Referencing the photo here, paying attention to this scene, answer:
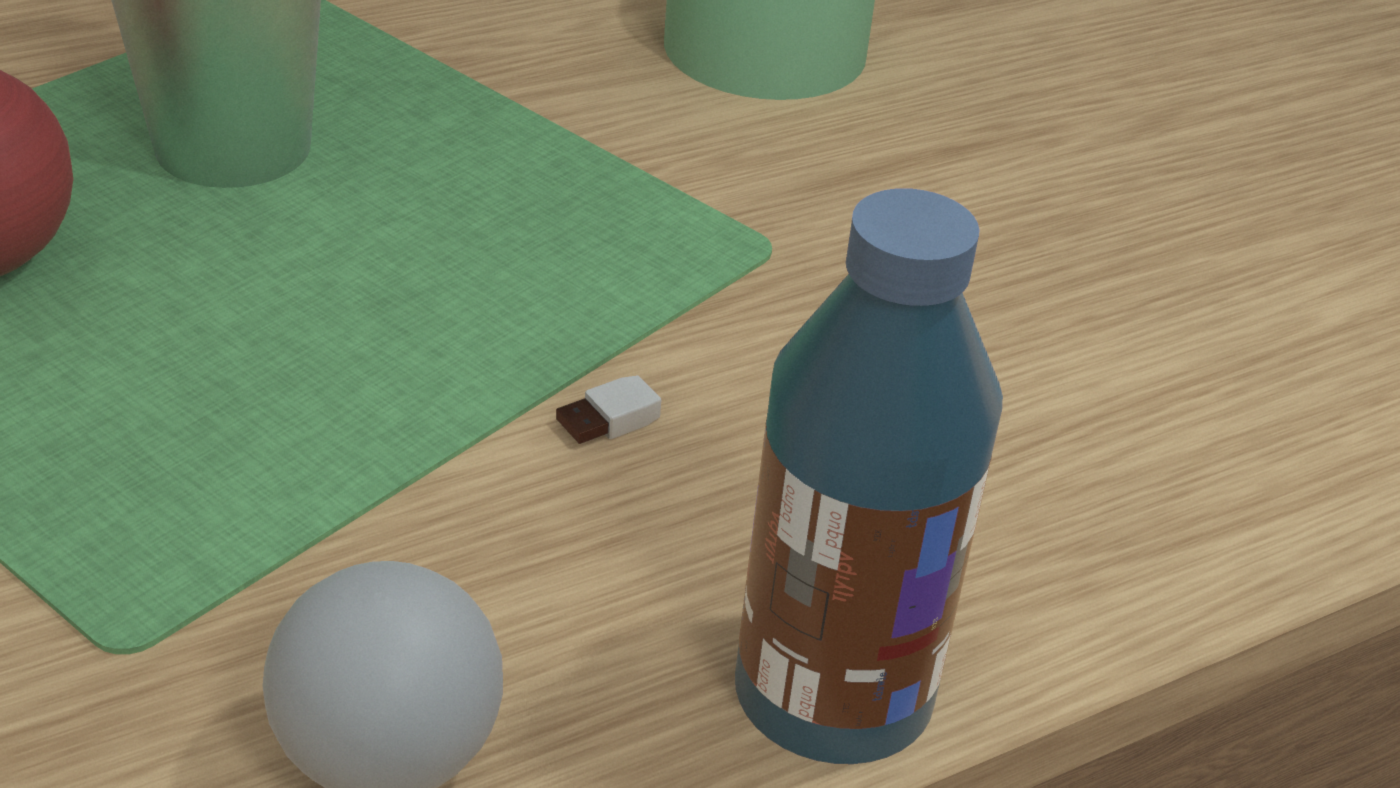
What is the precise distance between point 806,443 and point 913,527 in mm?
35

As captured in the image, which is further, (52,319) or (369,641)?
(52,319)

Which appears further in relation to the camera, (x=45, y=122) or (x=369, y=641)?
(x=45, y=122)

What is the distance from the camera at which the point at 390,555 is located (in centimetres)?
55.9

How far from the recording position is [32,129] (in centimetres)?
61.7

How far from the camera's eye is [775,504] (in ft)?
1.53

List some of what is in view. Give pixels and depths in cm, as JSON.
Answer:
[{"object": "bottle", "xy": [869, 490], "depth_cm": 44.4}]

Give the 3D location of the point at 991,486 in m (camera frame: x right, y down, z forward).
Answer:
(0.096, 0.031, 0.604)

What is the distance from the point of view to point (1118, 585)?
572 mm

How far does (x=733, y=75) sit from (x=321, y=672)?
408 millimetres

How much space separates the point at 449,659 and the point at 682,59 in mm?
408

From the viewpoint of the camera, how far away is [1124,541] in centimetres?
58.8

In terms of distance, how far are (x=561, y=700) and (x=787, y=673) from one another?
0.07 metres

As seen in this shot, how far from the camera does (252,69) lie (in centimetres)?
66.9

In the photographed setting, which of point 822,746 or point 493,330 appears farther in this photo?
point 493,330

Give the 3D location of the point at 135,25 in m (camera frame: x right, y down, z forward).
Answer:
(-0.203, -0.133, 0.659)

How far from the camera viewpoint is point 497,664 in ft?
1.56

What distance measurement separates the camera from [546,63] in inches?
31.54
